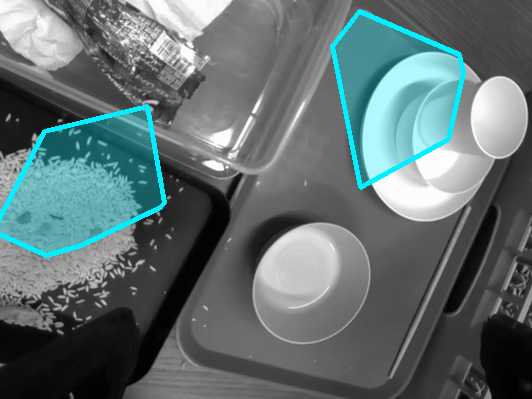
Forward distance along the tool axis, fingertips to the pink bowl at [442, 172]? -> About 31.1 cm.
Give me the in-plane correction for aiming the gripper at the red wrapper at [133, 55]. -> Needs 12.6 cm left and 5.3 cm up to point at the red wrapper at [133, 55].
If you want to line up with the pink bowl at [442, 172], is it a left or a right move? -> Confirmed: right.
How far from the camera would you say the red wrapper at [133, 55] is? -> Somewhere near 25.4 cm.
